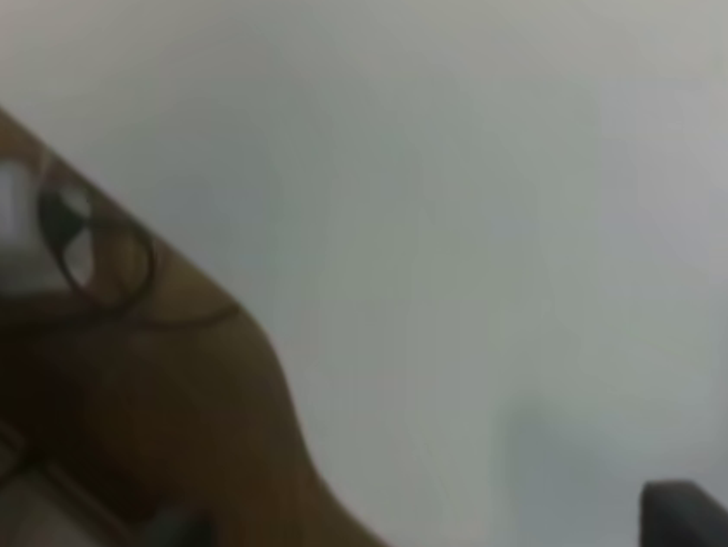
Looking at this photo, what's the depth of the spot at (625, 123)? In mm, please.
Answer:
I'd say 301 millimetres.
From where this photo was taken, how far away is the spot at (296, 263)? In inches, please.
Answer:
It's about 11.5 inches away.
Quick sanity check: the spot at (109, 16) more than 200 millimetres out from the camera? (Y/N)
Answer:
Y.
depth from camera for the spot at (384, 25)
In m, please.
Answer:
Looks like 0.304 metres.
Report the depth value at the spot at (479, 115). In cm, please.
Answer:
It's roughly 30.0 centimetres from the lens.
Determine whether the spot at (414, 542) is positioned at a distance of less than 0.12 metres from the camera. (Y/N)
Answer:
N.
